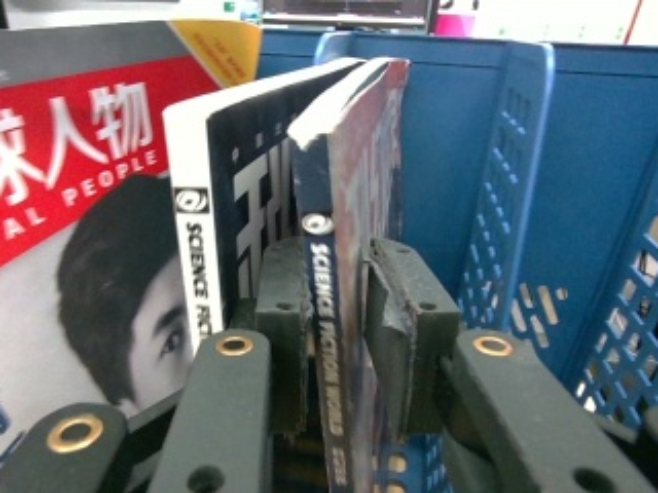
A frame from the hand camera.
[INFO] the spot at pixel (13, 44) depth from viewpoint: 13.1 cm.
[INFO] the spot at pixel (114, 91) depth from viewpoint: 17.0 cm.
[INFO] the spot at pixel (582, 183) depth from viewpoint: 25.2 cm.
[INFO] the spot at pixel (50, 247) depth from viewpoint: 14.5 cm.
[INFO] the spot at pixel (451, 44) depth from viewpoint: 23.3 cm.
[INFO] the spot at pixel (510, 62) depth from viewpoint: 22.0 cm.
